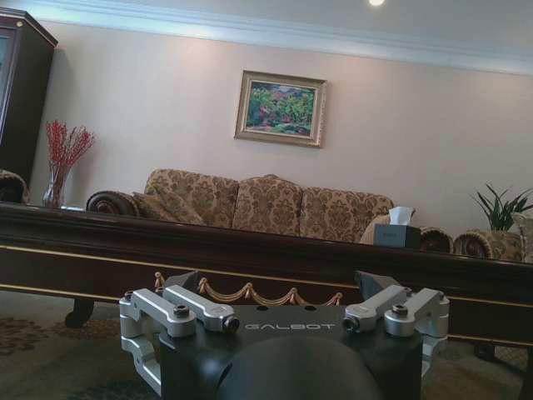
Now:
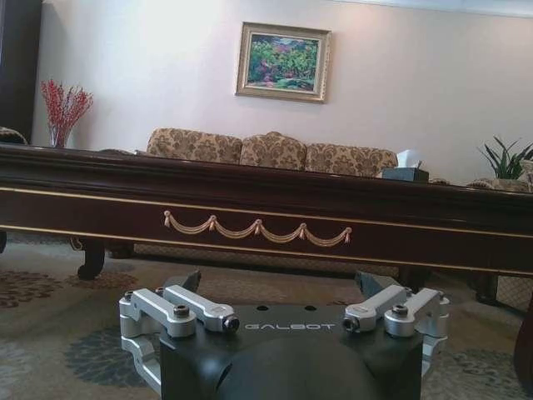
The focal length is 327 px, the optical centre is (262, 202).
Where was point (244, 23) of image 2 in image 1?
[244, 71]
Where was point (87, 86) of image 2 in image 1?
[90, 125]
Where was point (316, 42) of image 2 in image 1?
[312, 90]
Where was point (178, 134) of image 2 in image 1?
[176, 175]
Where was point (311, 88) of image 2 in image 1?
[307, 133]
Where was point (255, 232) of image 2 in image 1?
[245, 295]
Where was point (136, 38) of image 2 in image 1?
[141, 82]
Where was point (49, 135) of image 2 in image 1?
[49, 173]
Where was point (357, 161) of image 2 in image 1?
[352, 205]
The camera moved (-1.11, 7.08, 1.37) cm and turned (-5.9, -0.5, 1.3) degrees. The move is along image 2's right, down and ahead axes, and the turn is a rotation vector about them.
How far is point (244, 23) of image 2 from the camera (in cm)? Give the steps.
Match in image 1: (244, 71)
Lens distortion: small
With the camera's turn undone = (244, 71) rotated by (5.9, 0.5, -1.3) degrees = (243, 31)
Disparity in y = 31 - 23 = 8 px, too small to triangulate
Depth by eye: about 284.5 cm
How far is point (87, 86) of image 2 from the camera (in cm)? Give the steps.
Match in image 1: (90, 125)
Lens distortion: small
With the camera's turn undone = (90, 125) rotated by (5.9, 0.5, -1.3) degrees = (86, 93)
Disparity in y = 93 - 86 = 7 px, too small to triangulate
Depth by eye: about 285.1 cm
